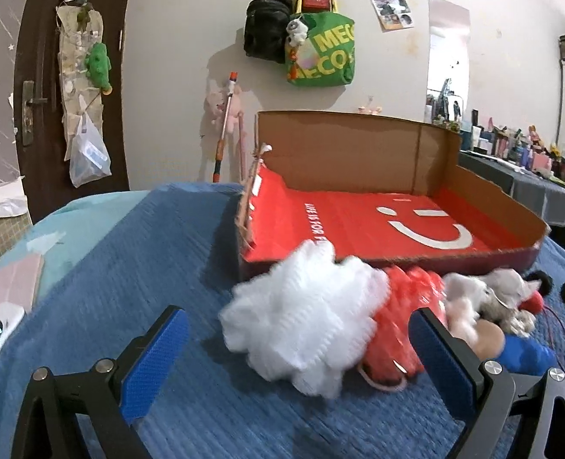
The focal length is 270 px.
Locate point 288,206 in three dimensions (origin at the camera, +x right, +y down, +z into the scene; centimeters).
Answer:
(0.9, -3.3, 37.4)

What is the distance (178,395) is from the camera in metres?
0.13

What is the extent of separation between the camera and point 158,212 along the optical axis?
1.225 feet

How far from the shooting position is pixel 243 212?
22.5 cm

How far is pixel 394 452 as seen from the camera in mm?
97

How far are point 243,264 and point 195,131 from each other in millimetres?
1333

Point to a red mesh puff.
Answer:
(399, 333)

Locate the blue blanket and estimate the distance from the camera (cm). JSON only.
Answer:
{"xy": [135, 268], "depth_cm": 24.6}

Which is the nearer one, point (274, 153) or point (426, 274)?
point (426, 274)

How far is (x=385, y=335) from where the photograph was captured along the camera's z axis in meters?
0.13

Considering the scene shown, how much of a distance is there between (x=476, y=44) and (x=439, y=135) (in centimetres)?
140.4

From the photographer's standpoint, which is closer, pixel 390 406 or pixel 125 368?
pixel 125 368

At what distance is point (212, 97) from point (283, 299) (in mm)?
1346

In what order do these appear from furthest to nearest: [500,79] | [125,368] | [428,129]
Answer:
1. [500,79]
2. [428,129]
3. [125,368]

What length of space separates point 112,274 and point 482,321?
1.137ft

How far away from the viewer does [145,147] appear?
1.37 metres

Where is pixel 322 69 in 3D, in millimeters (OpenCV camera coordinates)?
(172, -726, 1049)

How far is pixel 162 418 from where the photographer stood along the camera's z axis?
113 millimetres

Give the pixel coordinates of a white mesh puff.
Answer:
(304, 325)

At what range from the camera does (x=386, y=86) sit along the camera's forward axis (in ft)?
3.87

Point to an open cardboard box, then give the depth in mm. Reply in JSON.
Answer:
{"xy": [386, 225], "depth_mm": 337}
